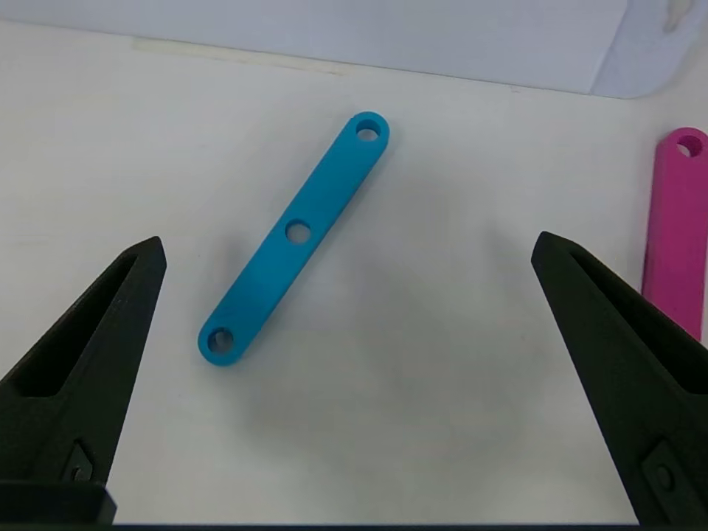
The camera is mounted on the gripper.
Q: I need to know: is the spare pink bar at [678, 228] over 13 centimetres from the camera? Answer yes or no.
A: yes
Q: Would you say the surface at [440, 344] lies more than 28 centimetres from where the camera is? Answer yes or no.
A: no
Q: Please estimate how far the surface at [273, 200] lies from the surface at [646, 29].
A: 16 centimetres
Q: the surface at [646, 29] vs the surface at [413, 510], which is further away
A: the surface at [646, 29]
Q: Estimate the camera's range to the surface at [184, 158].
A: 20 centimetres
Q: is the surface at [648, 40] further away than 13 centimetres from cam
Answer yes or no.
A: yes
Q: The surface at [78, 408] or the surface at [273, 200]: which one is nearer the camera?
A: the surface at [78, 408]
